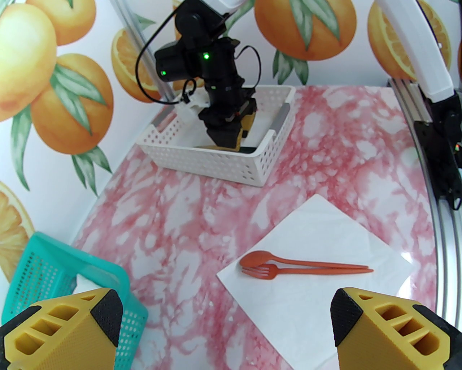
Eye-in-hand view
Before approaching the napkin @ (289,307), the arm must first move 9 centimetres right and 18 centimetres down.
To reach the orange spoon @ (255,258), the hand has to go right.
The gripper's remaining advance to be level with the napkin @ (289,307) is 11 centimetres.
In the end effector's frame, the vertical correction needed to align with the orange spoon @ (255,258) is 14 centimetres down.
